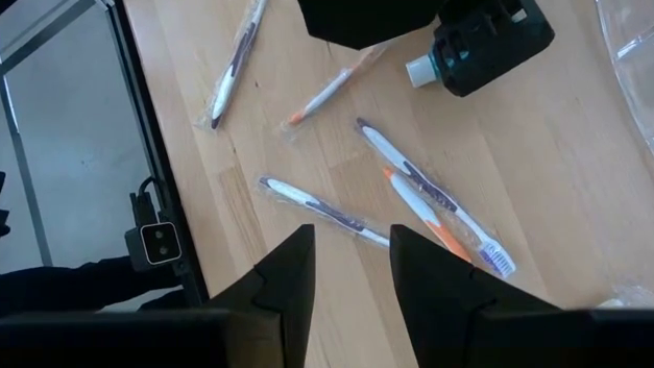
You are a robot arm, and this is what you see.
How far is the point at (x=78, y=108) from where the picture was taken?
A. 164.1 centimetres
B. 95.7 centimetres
A
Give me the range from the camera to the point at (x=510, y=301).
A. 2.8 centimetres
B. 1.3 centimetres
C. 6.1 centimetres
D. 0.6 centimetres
C
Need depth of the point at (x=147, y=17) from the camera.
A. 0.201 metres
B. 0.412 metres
B
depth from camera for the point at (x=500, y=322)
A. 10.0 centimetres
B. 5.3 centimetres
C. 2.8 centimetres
B
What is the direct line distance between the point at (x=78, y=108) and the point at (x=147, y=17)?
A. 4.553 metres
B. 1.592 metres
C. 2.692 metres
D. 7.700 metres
B
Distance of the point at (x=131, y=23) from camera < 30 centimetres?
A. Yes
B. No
B
